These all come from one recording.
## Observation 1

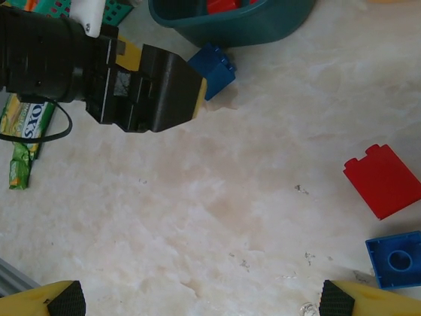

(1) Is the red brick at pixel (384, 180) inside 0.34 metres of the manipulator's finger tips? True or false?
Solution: true
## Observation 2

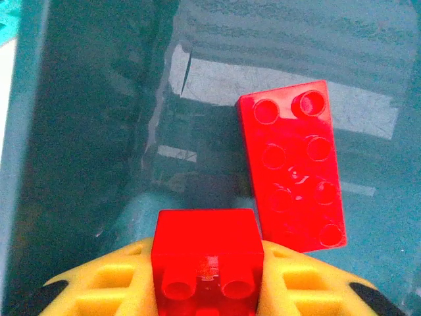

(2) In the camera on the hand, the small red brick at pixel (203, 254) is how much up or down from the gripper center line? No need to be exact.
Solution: Roughly 0.02 metres up.
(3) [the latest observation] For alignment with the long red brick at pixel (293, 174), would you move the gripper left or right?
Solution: I'm going with right.
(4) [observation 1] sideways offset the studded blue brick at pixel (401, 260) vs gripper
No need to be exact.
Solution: About 0.13 metres right, I think.
